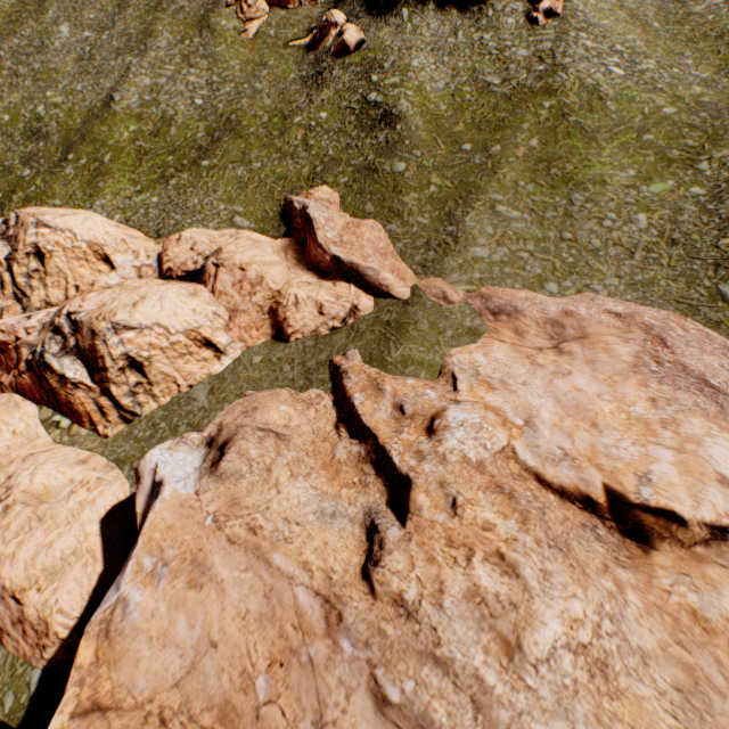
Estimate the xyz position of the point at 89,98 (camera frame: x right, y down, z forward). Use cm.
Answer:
(-3972, -3840, 5262)

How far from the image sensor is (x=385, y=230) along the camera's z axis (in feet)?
103

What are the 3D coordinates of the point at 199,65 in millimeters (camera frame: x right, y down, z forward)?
(-23594, -42861, 52250)

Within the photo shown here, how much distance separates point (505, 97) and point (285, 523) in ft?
143

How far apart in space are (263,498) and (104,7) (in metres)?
86.7

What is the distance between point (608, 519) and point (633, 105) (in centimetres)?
3815

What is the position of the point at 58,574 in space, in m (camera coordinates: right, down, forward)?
(-16.87, 11.59, 20.11)

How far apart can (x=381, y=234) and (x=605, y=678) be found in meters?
29.2

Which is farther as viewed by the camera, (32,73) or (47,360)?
(32,73)

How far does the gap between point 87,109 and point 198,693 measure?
69744mm

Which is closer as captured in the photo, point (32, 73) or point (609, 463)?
point (609, 463)

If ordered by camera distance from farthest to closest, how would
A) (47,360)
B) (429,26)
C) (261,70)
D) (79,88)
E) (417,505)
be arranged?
(79,88) > (261,70) > (429,26) > (47,360) > (417,505)

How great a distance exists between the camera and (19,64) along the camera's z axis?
56750mm

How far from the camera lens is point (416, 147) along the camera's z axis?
35688 mm

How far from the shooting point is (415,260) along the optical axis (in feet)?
93.6

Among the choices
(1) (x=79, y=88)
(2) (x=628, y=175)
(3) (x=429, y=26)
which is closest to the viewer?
(2) (x=628, y=175)

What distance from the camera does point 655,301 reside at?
77.6 ft

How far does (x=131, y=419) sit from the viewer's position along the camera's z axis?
88.4 ft

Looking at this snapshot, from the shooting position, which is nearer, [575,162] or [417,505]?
[417,505]

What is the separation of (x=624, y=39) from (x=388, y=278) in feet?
135

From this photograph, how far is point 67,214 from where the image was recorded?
33.9 meters

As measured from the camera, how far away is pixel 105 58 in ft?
182

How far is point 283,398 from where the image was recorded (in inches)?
937
